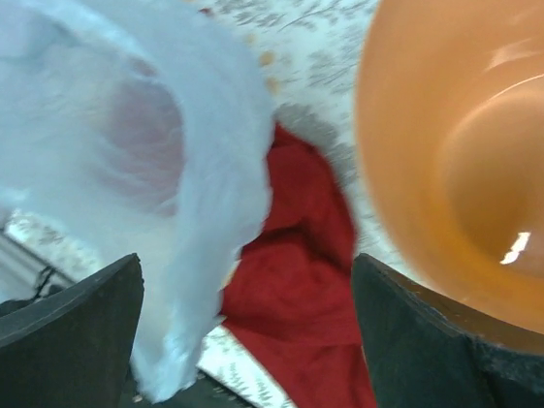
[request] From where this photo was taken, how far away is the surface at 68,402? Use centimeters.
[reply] 8.5 centimeters
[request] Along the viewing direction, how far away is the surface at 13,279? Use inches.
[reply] 27.2 inches
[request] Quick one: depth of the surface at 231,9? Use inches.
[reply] 21.5 inches
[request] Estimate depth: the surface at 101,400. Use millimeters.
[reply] 104 millimeters
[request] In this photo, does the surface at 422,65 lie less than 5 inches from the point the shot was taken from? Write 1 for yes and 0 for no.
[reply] 0
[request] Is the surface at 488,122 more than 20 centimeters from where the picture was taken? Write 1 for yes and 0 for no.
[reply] 1
